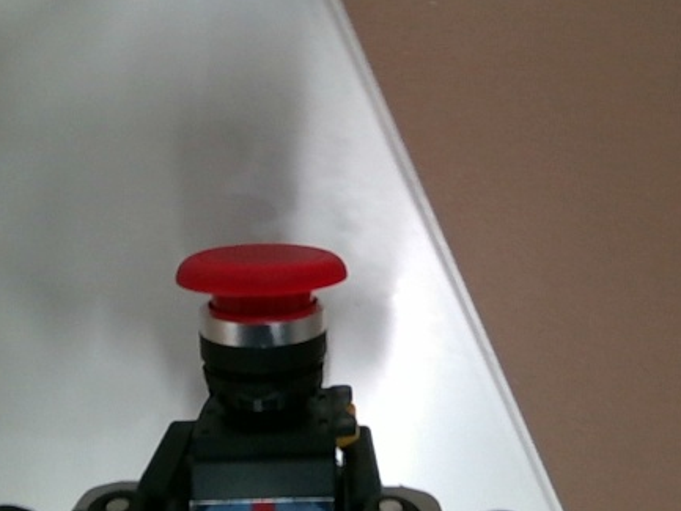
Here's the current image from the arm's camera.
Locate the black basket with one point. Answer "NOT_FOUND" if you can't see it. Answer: NOT_FOUND
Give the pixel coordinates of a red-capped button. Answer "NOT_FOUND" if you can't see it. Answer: (x=260, y=330)
